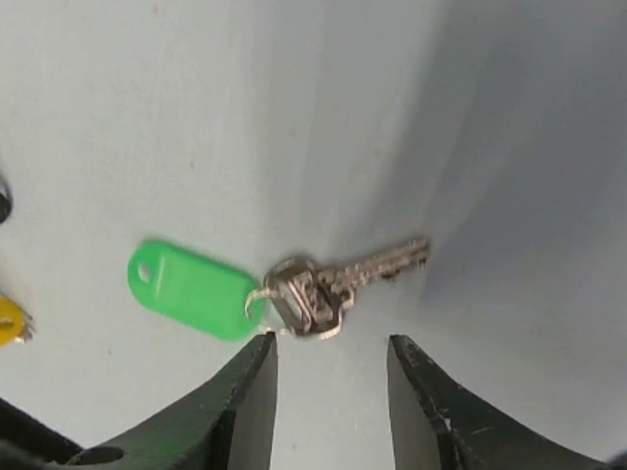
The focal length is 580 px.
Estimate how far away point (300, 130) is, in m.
0.150
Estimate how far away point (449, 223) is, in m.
0.145
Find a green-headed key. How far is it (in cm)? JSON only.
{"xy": [179, 283], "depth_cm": 18.6}
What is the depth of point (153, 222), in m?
0.184
